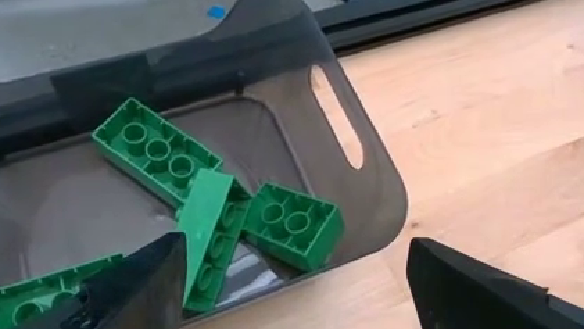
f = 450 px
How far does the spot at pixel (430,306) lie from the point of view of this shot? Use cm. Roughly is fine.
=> 10 cm
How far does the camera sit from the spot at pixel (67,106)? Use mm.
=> 233 mm
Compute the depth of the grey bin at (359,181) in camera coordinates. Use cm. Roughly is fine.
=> 22 cm
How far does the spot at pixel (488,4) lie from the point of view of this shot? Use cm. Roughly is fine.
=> 35 cm
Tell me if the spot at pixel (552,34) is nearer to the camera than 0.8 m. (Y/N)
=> Y
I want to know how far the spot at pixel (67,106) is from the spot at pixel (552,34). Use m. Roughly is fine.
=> 0.35 m
